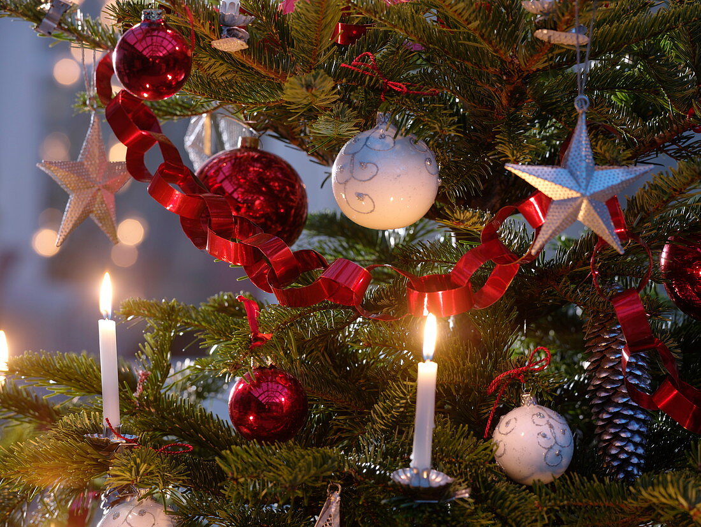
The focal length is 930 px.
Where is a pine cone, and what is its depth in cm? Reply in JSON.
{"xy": [616, 399], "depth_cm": 66.7}
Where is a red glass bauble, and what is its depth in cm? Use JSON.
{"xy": [259, 188], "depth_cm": 71.8}
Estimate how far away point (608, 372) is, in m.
0.677
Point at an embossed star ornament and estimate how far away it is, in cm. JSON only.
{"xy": [579, 189], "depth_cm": 57.3}
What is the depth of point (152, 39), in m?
0.608
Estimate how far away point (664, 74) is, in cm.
61.6
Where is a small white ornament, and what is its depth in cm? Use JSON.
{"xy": [384, 178], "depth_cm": 64.4}
